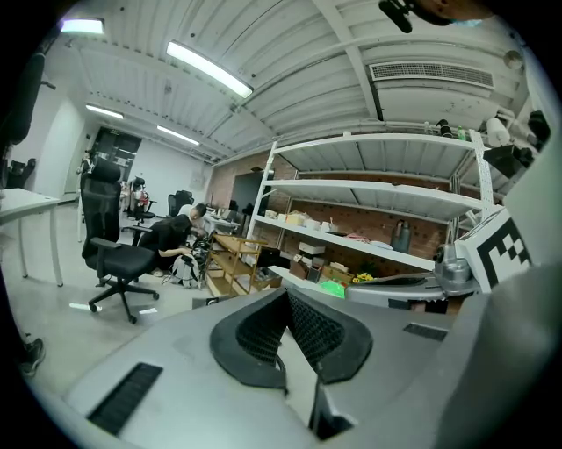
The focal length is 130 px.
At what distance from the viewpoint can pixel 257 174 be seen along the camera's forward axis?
6.602 ft

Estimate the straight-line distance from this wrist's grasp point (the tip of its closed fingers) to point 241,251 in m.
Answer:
1.114

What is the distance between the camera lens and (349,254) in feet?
4.509

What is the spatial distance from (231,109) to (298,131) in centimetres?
120.1

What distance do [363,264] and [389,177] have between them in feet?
3.238

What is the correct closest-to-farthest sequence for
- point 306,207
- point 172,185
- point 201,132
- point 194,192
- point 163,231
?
point 163,231 → point 306,207 → point 201,132 → point 172,185 → point 194,192

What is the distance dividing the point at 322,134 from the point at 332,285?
6.943 feet

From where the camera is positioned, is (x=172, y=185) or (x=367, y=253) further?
(x=172, y=185)

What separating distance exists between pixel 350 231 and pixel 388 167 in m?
0.803

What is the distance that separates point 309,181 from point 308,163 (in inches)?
27.08

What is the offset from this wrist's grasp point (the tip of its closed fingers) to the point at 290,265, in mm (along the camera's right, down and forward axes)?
(49, 332, 1114)

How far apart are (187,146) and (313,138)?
4.042 metres

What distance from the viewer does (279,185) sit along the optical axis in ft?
4.492

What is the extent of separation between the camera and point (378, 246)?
0.708m

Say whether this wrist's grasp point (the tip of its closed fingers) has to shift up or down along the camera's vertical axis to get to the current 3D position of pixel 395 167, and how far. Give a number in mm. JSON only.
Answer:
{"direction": "up", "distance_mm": 631}

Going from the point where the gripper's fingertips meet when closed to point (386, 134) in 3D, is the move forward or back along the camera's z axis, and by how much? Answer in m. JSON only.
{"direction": "forward", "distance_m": 0.618}

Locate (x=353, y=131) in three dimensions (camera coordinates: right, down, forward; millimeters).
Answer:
(981, -1320, 1531)

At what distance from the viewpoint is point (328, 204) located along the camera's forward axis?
1.632 metres

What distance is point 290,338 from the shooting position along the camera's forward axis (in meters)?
0.976

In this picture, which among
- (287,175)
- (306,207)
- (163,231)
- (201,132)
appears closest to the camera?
(163,231)

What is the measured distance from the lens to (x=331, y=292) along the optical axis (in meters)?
0.889

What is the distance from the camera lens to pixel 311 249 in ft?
4.410

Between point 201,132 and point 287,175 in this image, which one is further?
point 201,132

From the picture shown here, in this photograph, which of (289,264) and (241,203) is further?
(241,203)

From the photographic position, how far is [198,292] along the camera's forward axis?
1250mm

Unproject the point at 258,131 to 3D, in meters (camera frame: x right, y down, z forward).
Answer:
(-0.514, -1.887, 2.317)

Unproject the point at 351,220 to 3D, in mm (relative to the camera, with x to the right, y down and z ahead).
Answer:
(772, -47, 1423)
